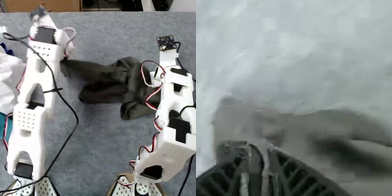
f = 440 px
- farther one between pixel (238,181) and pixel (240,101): pixel (240,101)
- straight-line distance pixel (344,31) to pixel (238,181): 14.2 centimeters
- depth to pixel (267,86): 23.6 centimeters
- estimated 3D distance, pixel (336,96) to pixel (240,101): 5.4 centimeters
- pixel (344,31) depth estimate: 24.1 centimeters
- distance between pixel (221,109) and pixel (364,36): 8.9 centimeters
